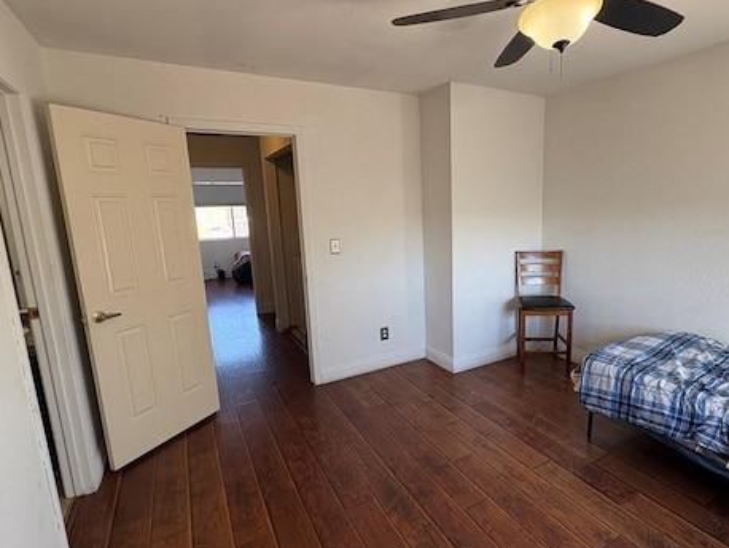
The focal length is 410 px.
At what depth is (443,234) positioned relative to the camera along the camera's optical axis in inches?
135

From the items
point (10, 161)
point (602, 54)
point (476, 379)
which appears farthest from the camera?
point (476, 379)

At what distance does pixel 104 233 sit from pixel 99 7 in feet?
3.52

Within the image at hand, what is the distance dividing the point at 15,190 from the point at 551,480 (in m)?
2.93

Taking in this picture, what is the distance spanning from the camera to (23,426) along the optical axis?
1589 millimetres

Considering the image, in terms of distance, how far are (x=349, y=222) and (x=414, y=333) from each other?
1.20 meters

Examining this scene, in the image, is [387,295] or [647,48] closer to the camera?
[647,48]

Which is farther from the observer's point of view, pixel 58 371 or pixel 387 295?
pixel 387 295

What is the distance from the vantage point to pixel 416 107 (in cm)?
351

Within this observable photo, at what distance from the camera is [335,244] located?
340 cm

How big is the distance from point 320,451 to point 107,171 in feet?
6.43

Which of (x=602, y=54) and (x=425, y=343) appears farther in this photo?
(x=425, y=343)

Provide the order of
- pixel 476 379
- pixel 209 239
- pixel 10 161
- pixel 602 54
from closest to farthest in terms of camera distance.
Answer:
pixel 10 161, pixel 602 54, pixel 476 379, pixel 209 239

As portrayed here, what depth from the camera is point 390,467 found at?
231cm

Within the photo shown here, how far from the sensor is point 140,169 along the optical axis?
8.53 feet

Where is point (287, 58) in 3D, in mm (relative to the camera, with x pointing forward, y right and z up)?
(2666, -449, 1331)

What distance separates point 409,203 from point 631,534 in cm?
273

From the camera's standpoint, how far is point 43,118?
241 cm

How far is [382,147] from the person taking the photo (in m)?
3.45

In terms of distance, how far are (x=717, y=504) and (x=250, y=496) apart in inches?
89.5

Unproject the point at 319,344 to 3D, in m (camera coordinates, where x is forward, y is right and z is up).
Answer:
(3.48, -0.34, -0.58)

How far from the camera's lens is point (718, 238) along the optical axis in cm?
238

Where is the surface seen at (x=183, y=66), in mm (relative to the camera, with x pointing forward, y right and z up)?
(2848, -1119, 1325)
